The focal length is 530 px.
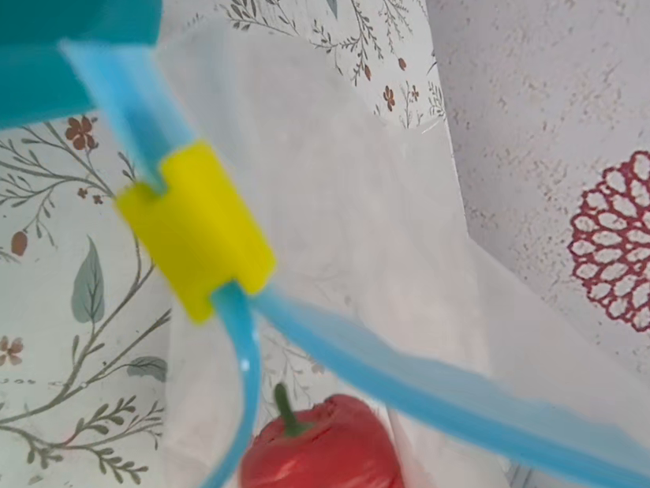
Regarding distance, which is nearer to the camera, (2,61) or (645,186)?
(2,61)

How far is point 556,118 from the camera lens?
522 millimetres

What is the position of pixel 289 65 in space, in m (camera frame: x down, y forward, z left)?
(-0.099, 0.335, 0.023)

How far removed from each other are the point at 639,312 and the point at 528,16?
286 millimetres

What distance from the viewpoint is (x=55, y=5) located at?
13.3 centimetres

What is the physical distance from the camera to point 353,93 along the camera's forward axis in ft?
1.28

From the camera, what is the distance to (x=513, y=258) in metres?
0.58

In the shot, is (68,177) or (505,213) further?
(505,213)

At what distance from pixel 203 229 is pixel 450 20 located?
0.54 meters

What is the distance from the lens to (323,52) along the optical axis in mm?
368

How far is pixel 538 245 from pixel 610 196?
81 mm

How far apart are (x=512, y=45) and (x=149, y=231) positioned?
52.3cm

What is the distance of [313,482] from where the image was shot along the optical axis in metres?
0.18

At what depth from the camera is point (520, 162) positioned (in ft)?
1.81

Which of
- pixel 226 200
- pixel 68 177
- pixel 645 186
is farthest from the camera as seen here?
pixel 645 186

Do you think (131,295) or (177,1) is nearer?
(131,295)

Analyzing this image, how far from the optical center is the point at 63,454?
201 mm

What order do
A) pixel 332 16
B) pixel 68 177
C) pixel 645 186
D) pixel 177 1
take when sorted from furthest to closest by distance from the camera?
pixel 645 186
pixel 332 16
pixel 177 1
pixel 68 177

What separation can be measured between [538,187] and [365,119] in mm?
243

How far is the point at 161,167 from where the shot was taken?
0.07m

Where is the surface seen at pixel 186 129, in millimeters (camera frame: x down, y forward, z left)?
(-15, 78, 20)

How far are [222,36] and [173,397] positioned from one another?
0.18m

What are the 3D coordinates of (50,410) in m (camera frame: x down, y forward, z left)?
(0.061, 0.199, 0.107)
